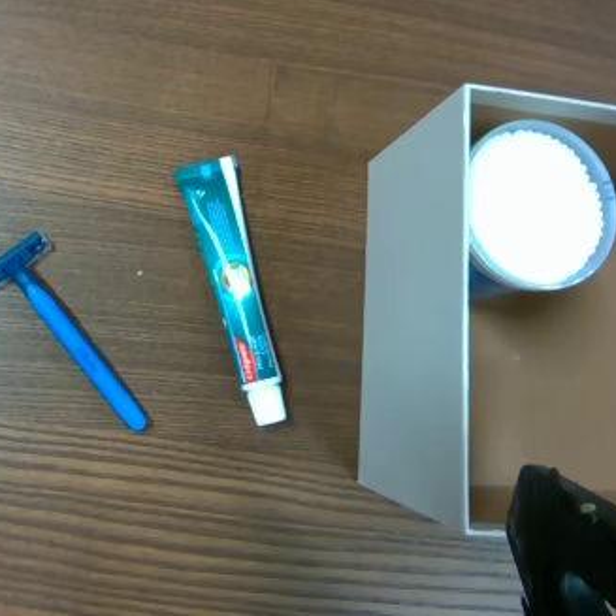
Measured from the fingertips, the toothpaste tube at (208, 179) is 10.0 in away.
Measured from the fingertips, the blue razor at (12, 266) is 9.4 in away.
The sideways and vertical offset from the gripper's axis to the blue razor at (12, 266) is 4.1 in to the left and 2.2 in down.
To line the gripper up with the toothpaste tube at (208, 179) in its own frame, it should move 0.2 in to the left and 1.0 in down.
